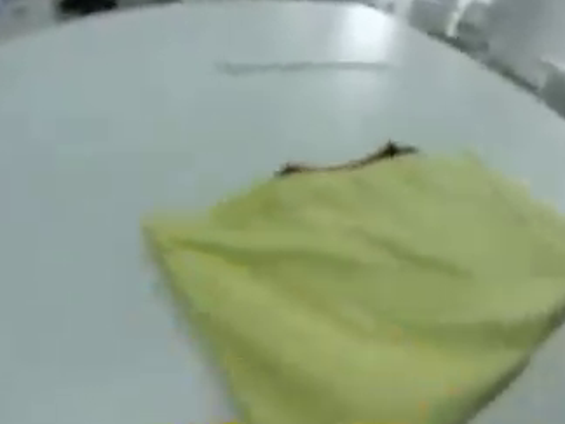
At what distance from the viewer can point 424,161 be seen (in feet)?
1.169

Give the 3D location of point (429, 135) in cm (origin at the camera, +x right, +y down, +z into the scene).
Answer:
(17.7, -9.8, 42.3)

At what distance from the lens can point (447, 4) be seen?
11.088ft

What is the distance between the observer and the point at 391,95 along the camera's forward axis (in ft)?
1.656

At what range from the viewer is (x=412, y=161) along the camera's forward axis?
1.155 ft

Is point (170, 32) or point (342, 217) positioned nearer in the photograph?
point (342, 217)

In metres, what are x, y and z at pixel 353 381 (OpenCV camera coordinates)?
(0.038, 0.089, 0.181)

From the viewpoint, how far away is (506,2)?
3310mm

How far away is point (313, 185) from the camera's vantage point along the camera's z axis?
29.5 cm

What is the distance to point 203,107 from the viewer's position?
0.399 meters

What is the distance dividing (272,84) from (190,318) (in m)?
0.354

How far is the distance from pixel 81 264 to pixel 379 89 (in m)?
0.451

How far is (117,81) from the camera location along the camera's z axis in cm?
44.8

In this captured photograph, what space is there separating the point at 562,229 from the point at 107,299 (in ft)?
1.401

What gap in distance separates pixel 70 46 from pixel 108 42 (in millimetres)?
85

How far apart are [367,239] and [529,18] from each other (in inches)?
184.63

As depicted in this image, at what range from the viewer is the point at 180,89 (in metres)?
0.431

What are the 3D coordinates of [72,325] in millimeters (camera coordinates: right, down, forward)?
(-125, 62, 186)

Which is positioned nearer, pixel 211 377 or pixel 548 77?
pixel 211 377

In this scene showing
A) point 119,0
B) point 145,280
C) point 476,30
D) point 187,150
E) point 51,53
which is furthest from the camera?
point 119,0

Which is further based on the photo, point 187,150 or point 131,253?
point 187,150

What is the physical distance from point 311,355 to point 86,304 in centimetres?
13.8

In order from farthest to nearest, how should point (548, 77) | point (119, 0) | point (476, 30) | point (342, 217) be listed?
point (119, 0)
point (476, 30)
point (548, 77)
point (342, 217)
